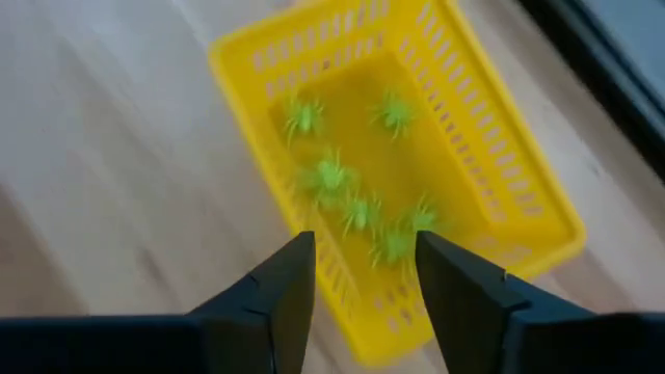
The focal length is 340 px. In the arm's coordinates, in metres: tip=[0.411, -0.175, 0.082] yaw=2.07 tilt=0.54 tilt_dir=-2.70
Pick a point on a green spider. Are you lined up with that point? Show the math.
Green spider: at (393, 112)
Spot straight below the gripper: (352, 245)
Offset right in the image ~ 0.025 m
Offset up in the image ~ 0.079 m
Image right, in the arm's axes = (cos(yaw), sin(yaw)) = (cos(2.07), sin(2.07)) = (-0.479, 0.878)
Image up, in the arm's axes = (-sin(yaw), cos(yaw)) = (-0.878, -0.479)
Move = offset right * image right + offset up * image up = 0.025 * (-0.479, 0.878) + 0.079 * (-0.878, -0.479) = (-0.081, -0.016) m
Target = tip + move = (0.411, -0.175) + (-0.081, -0.016) = (0.330, -0.191) m
Distance to move = sqrt((-0.081)**2 + (-0.016)**2) = 0.083 m
Lined up (within 0.02 m)? 0.083 >= 0.02, so no
